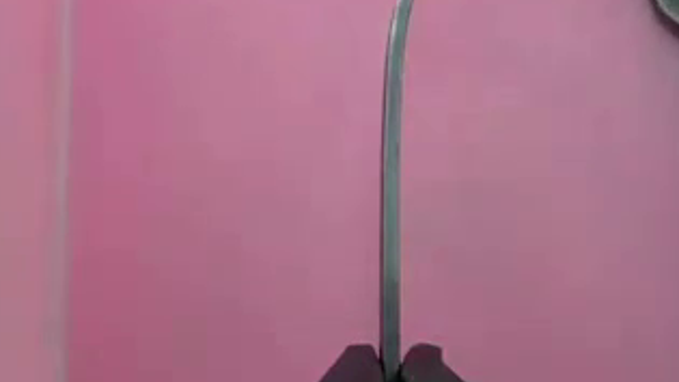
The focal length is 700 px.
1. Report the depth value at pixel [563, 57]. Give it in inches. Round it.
Its depth is about 6in.
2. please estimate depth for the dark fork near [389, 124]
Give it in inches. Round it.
Approximately 6in.
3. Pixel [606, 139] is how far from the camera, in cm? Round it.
About 14cm from the camera.
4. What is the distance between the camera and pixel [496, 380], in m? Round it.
0.13m.
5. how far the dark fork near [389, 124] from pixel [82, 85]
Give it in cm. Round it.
7cm or so.
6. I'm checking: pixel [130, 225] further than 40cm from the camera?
No.
